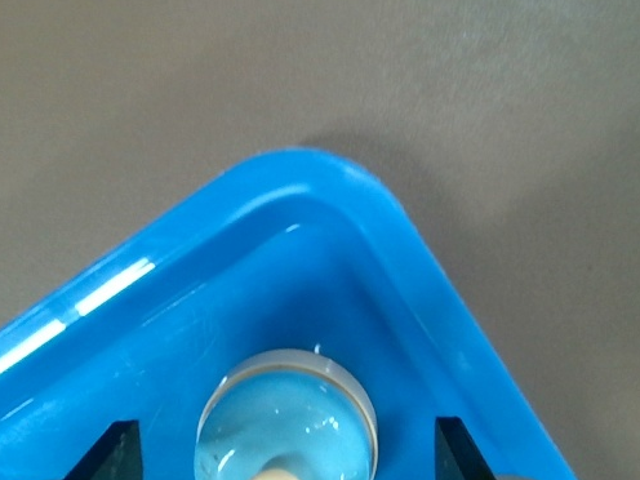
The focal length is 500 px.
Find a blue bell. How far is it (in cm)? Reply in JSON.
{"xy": [288, 454], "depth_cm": 15.2}
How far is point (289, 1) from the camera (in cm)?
17.3
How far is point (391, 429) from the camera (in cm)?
18.5
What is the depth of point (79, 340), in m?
0.167
